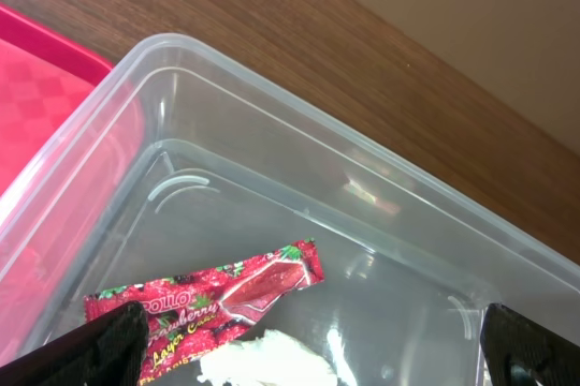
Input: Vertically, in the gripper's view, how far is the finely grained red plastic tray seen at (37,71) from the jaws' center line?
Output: 51 millimetres up
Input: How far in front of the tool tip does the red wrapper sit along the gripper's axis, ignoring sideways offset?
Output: 73 millimetres
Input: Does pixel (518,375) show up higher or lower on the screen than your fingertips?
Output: lower
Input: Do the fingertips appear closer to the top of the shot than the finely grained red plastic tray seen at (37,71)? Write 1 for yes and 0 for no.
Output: 0
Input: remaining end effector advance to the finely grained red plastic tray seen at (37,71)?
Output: 144 millimetres
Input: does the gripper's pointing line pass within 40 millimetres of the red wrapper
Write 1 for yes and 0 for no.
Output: 0
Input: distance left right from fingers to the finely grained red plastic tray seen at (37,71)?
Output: 167 millimetres to the left
